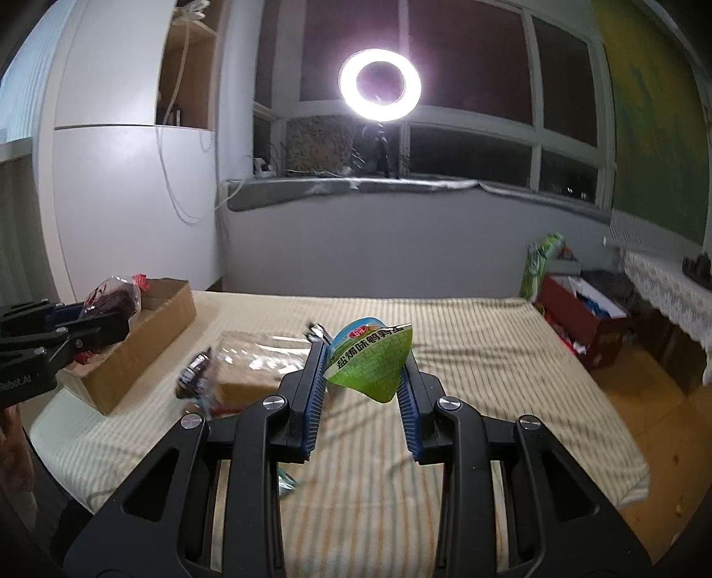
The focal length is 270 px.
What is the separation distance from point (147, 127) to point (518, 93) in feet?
6.181

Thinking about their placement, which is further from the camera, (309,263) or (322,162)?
(322,162)

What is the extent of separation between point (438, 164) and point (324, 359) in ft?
5.160

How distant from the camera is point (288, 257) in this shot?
0.889 meters

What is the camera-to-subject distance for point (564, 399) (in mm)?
226

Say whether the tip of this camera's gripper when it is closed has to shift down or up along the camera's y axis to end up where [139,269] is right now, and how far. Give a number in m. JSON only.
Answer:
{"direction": "up", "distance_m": 0.064}

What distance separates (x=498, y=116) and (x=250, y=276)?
1.618 metres

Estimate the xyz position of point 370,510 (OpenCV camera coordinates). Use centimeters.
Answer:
(1.0, 17.1, 15.2)

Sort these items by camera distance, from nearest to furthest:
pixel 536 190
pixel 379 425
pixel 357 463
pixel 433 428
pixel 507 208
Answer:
pixel 433 428, pixel 357 463, pixel 379 425, pixel 507 208, pixel 536 190

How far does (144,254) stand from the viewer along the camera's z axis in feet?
1.645

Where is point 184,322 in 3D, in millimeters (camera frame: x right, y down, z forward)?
(-271, 64, 367)

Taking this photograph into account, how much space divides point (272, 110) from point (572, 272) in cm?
164.3

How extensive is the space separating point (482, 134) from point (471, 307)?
4.564ft

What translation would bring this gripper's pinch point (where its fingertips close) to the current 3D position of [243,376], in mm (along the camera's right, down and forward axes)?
(-102, 48, 89)

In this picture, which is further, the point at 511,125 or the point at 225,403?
the point at 511,125

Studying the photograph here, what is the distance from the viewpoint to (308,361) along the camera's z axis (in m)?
0.102

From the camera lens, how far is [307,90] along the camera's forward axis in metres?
1.275

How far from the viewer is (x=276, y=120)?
1307mm

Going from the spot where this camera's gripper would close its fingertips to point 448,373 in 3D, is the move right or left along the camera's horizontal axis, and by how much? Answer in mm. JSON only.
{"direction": "right", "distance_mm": 106}

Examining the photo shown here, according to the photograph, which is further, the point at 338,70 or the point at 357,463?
the point at 338,70

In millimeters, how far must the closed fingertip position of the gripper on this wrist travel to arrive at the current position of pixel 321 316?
296

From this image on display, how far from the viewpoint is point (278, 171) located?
1342 millimetres

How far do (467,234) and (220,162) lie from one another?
0.858 metres

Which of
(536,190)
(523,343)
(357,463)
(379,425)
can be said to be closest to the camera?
(357,463)

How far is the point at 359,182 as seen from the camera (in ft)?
2.567

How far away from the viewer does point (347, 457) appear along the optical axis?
0.654 feet

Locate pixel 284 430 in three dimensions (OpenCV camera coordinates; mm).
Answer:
(-21, 43, 69)
